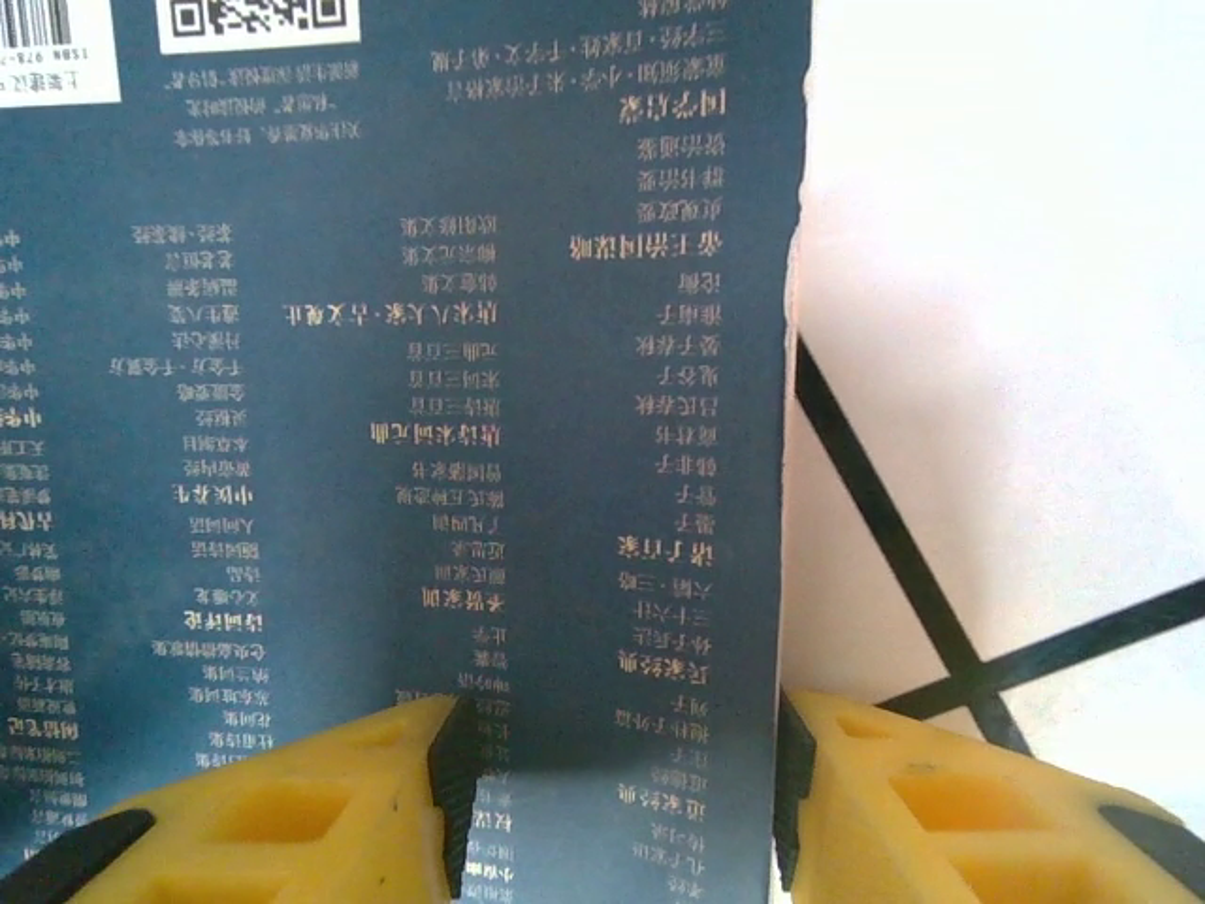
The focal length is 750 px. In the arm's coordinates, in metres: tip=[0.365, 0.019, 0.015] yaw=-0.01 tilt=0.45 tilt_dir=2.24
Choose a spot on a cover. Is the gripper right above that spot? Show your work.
Cover: pixel (435, 377)
Going straight down, the gripper lands at: (618, 734)
Gap right in the picture ≈ -0.018 m
Gap up in the picture ≈ 0.045 m
Picture right, in the arm's axes = (cos(yaw), sin(yaw)) = (cos(-0.01), sin(-0.01)) = (1.000, -0.010)
Picture up, in the arm's axes = (-sin(yaw), cos(yaw)) = (0.010, 1.000)
Move = gap right · picture right + gap up · picture up = -0.018 · (1.000, -0.010) + 0.045 · (0.010, 1.000) = (-0.018, 0.045) m
Target = tip + move = (0.365, 0.019) + (-0.018, 0.045) = (0.347, 0.064) m
Length of the move = √((-0.018)² + 0.045²) = 0.048 m
Lined up (within 0.02 m)? 0.048 ≥ 0.02, so no
